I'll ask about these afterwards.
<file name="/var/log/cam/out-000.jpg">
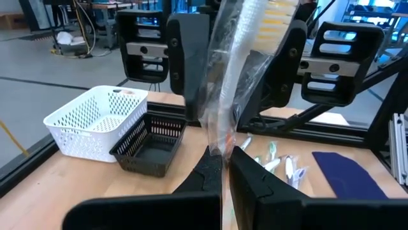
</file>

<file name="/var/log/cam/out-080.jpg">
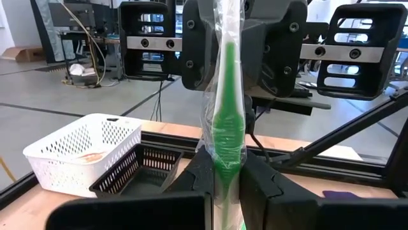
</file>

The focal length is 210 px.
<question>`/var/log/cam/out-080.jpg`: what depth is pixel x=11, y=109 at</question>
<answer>Roughly 107.8 in from the viewpoint.</answer>
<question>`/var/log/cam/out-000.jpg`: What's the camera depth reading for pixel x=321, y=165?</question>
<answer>17.3 in.</answer>
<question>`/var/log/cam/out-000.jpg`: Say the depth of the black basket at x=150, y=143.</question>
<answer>The depth is 18.9 in.</answer>
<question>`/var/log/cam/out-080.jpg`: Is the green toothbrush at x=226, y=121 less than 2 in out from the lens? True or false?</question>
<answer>False</answer>
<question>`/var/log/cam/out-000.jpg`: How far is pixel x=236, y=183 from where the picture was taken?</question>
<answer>I'd say 3.2 in.</answer>
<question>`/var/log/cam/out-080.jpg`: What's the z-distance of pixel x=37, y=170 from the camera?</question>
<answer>Roughly 14.1 in from the viewpoint.</answer>
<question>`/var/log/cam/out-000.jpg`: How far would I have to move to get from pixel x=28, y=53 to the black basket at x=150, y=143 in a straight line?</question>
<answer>Roughly 180.6 in.</answer>
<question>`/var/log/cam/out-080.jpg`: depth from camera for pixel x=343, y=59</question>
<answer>Somewhere near 5.2 in.</answer>
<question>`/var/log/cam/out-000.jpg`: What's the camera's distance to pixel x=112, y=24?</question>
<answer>163.2 in, roughly.</answer>
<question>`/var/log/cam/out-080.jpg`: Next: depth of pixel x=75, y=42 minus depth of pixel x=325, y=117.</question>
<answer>I'd say 47.4 in.</answer>
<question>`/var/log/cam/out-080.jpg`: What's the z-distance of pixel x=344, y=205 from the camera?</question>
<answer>Roughly 1.4 in from the viewpoint.</answer>
